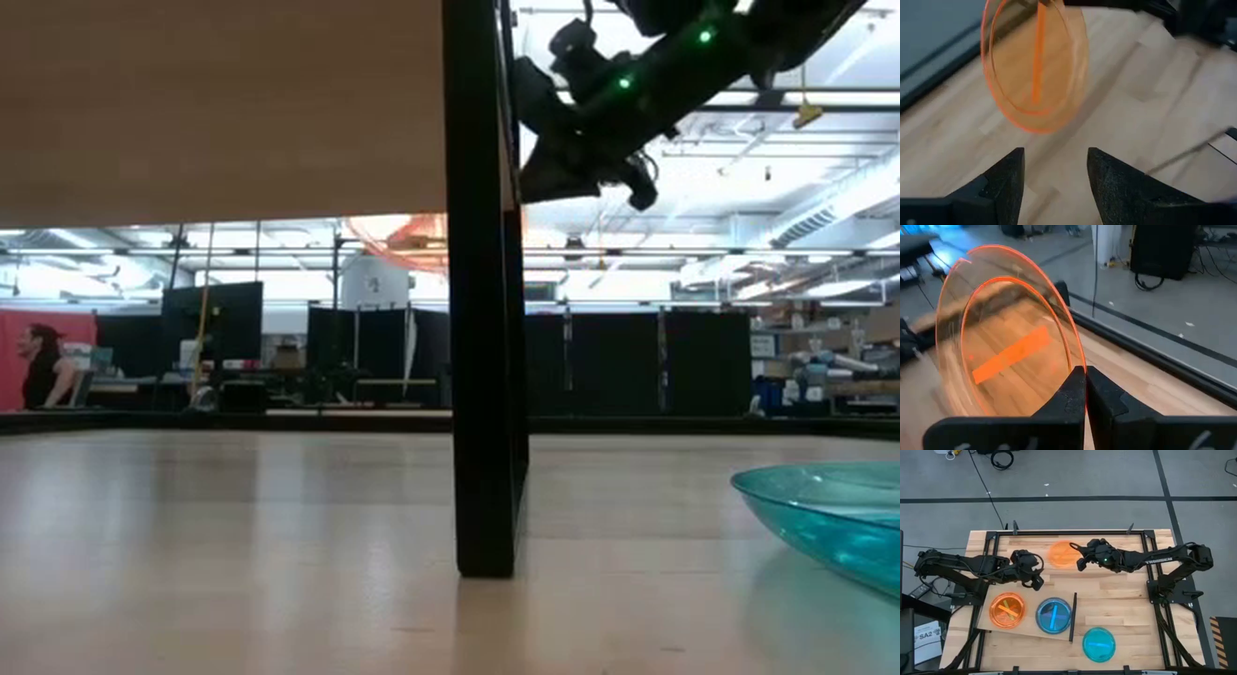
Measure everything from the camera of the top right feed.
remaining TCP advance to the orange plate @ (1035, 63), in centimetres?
13.3 centimetres

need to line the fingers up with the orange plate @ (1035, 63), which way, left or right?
Left

